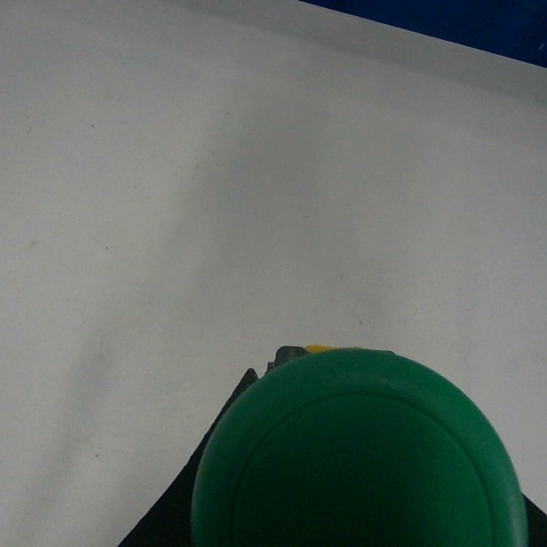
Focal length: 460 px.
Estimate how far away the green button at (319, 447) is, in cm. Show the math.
Actual span ~ 4.2 cm
Opposite edges: (204, 447), (504, 447)
Span in the image = 504 - 204 = 300 px
Depth = focal length * actual span / span in the image = 460 * 4.2 / 300 = 6.4 cm
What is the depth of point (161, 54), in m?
0.278
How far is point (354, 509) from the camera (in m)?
0.061
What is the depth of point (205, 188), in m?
0.241
